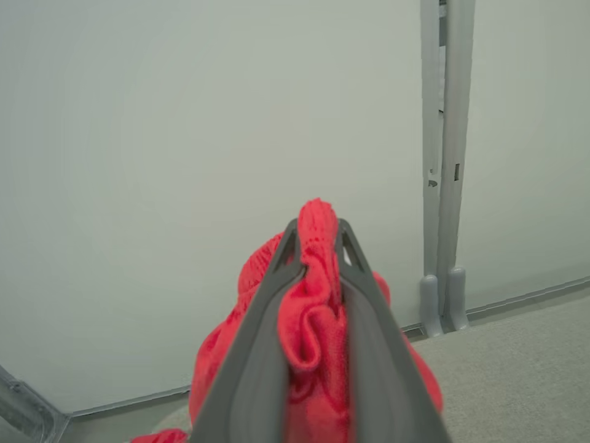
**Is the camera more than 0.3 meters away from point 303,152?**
yes

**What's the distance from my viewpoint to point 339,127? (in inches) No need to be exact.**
19 inches

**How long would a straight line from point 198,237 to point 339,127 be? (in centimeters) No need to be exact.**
32 centimeters

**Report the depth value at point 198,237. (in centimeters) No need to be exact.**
57 centimeters

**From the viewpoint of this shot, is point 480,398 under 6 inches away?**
no

